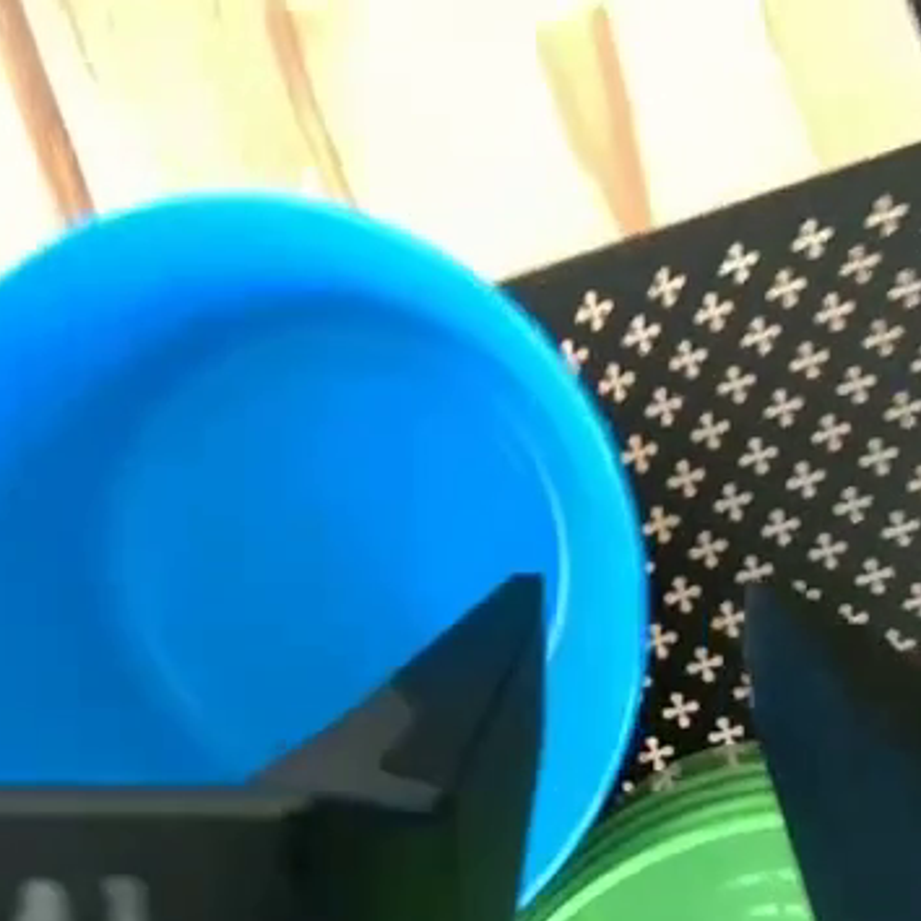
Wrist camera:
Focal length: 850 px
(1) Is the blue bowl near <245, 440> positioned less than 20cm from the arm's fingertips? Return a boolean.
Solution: True
